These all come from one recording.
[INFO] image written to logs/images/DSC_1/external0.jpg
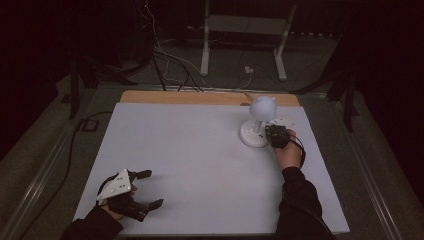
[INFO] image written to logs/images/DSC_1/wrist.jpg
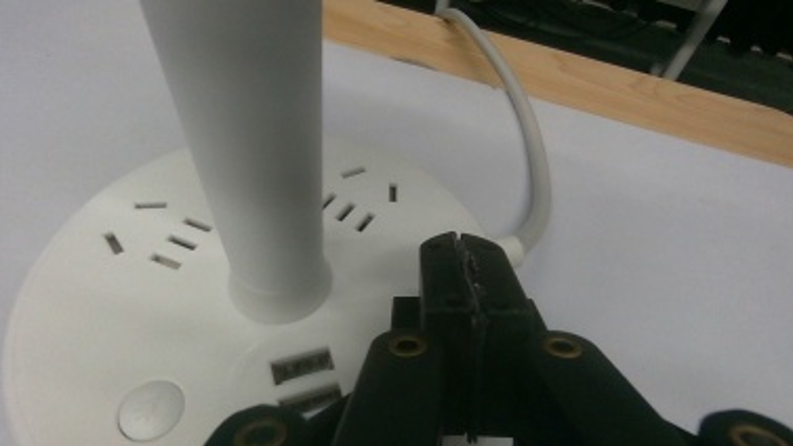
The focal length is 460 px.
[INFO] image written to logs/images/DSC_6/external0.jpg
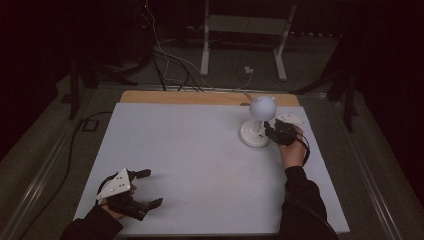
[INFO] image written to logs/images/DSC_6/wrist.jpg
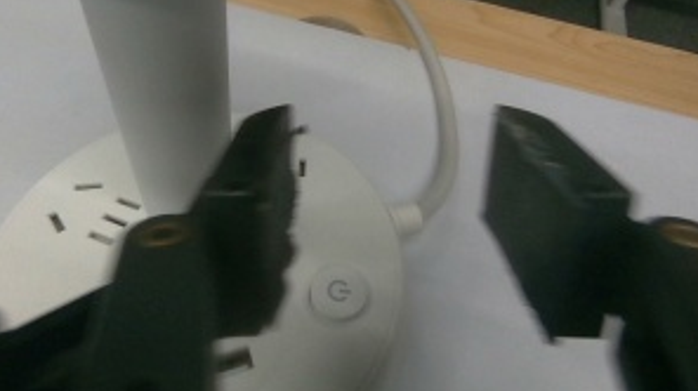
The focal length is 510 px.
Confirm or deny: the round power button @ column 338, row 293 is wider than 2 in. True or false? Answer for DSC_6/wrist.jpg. false
